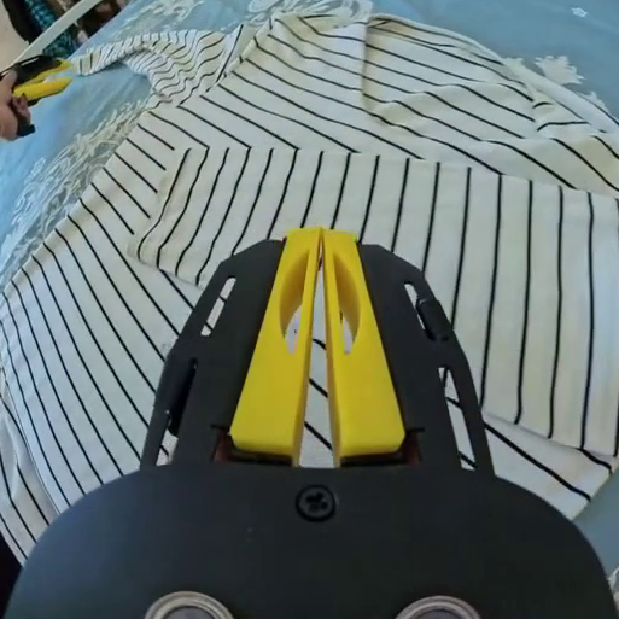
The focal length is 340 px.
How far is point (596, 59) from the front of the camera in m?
0.25

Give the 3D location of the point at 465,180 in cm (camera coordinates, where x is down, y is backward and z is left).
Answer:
(-10.9, -26.0, -13.7)

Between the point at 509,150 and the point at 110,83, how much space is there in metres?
0.70

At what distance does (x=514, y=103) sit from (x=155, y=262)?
1.357 ft

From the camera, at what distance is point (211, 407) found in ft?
0.23

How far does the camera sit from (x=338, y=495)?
53mm

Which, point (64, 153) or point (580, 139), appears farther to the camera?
point (64, 153)

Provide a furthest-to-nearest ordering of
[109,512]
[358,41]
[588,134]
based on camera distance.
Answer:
1. [358,41]
2. [588,134]
3. [109,512]

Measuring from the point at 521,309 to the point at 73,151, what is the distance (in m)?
0.67

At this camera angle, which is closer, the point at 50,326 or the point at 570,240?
the point at 570,240

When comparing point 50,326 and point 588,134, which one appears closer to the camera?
point 588,134

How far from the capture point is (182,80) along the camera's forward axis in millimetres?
407

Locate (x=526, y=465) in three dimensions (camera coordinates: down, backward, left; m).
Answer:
(0.116, -0.199, -0.149)

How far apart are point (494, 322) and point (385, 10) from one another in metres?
0.47

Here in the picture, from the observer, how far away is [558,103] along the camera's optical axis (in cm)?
24.9

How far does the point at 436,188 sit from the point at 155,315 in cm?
28.7

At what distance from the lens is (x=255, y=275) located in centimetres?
9.6

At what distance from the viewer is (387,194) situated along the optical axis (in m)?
0.28

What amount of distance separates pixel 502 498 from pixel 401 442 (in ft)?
0.07

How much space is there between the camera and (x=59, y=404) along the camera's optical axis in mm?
310

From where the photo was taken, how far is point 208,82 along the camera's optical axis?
15.25 inches

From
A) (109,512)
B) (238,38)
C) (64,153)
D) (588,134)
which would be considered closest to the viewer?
(109,512)

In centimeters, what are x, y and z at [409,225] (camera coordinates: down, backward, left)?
(-6.9, -26.6, -8.4)
